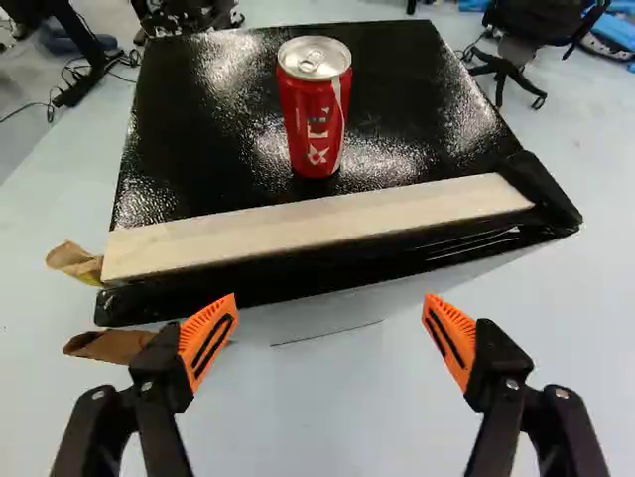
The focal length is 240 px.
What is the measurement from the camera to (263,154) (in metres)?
0.28

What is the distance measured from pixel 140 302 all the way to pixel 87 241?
1.24m

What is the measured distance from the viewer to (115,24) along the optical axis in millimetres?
1789

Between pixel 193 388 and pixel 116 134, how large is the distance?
1.77 m

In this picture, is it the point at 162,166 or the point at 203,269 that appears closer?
the point at 203,269

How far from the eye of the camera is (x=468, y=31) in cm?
192.2

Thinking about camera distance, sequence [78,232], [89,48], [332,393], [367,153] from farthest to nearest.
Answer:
[89,48] > [78,232] > [332,393] > [367,153]

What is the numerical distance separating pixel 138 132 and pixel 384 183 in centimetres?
30.2

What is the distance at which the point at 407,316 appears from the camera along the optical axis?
3.242 ft

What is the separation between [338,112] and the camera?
0.21 m

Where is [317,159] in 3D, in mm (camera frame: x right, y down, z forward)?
(-10, -92, 246)

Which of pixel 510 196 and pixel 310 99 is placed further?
pixel 510 196

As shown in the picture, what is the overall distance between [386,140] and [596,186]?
1.84 metres

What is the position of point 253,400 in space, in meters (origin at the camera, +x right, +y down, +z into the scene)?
(-0.262, 0.544, 0.842)

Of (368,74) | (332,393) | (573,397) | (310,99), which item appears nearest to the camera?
(573,397)

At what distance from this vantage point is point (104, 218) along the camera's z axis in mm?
1102

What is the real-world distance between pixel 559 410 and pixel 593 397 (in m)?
1.36

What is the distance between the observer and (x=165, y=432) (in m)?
0.09

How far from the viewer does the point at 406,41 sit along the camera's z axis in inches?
14.93

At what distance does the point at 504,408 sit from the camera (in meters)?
0.10

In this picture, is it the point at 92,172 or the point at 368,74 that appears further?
the point at 92,172

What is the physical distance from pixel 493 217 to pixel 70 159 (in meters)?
1.88

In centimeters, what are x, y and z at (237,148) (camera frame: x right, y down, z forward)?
(-10.6, -11.8, 28.1)
